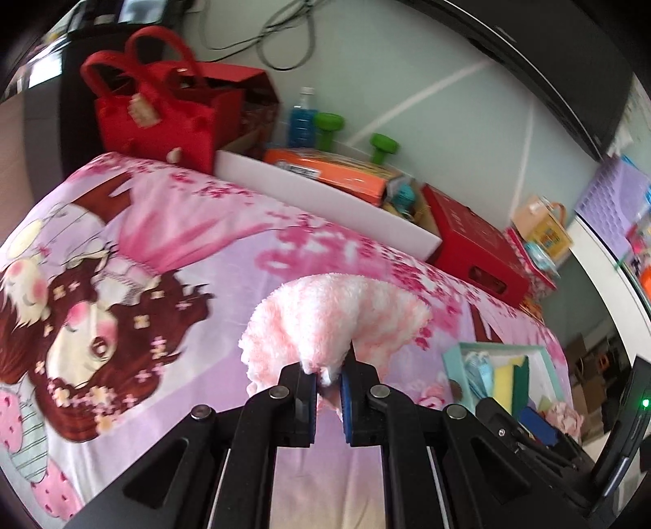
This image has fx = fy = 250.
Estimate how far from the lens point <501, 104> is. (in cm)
Around 41.3 cm.

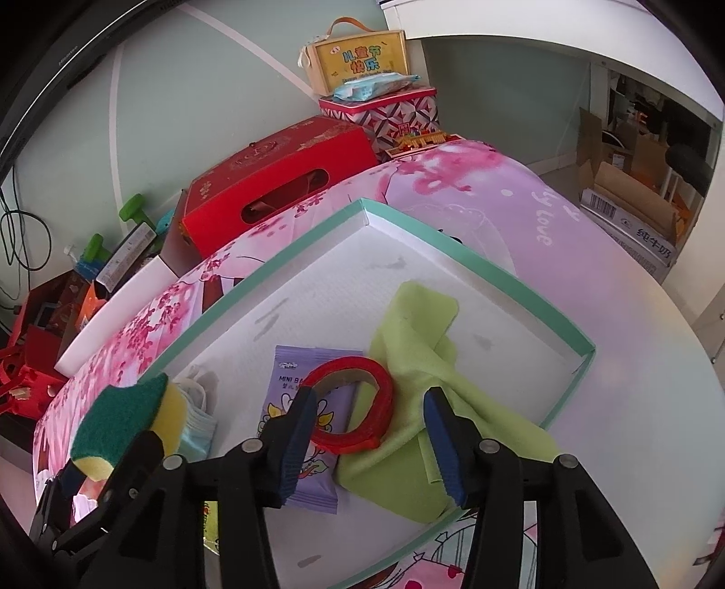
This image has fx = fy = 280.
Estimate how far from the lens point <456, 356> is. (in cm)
Around 16.7 cm.

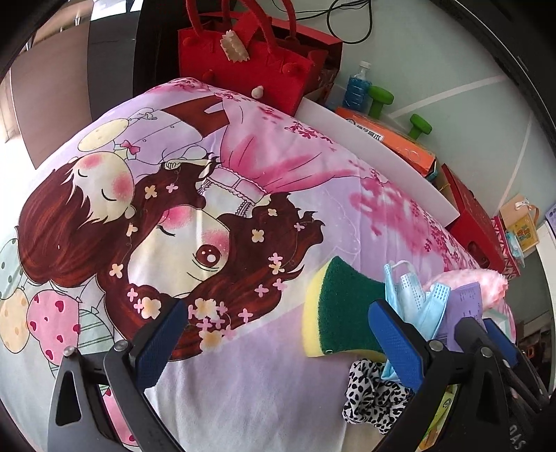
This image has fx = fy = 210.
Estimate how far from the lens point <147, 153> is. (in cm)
Around 17.5 cm.

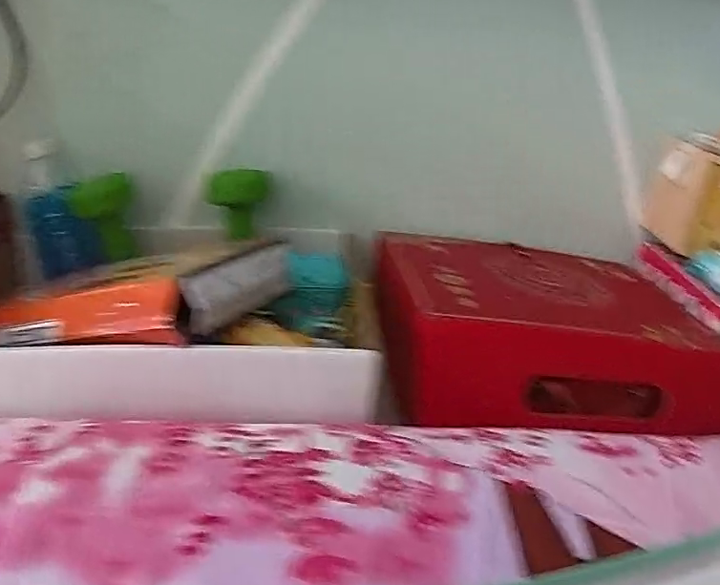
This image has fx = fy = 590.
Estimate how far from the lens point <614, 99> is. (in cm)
Around 65.3 cm.

